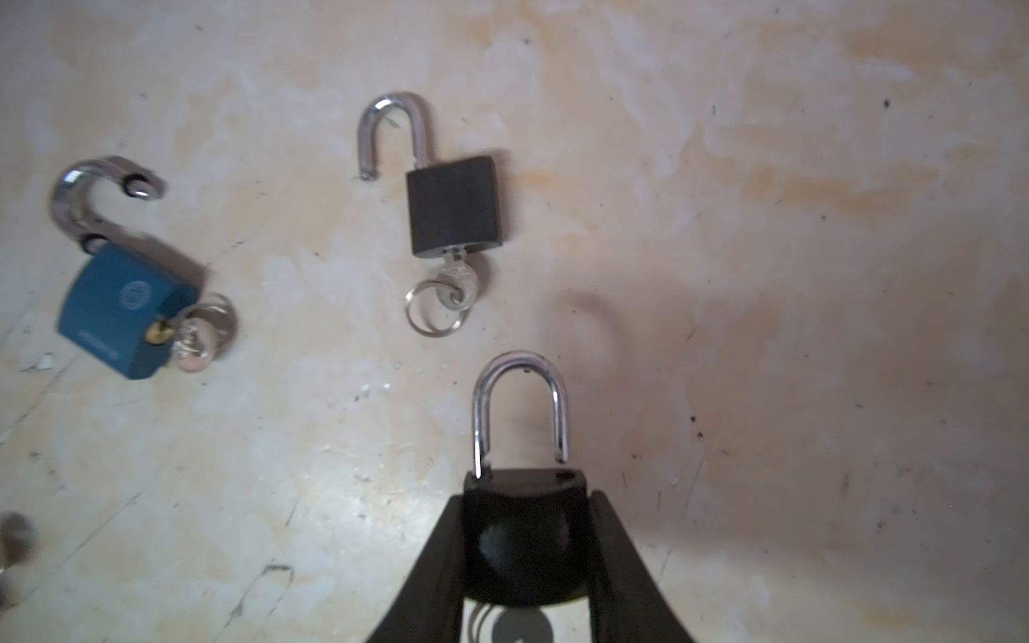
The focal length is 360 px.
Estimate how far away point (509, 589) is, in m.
0.078
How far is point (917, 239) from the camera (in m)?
0.120
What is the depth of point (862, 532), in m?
0.117
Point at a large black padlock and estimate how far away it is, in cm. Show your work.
Location: (452, 191)
Endpoints: (401, 91), (471, 303)
Size in pixels = √((471 − 401)² + (303 − 91)²) = 223 px
Physical size ≈ 8.0 cm
Depth = focal length × physical size ÷ size in pixels = 360 × 8.0 ÷ 223 = 12.9 cm
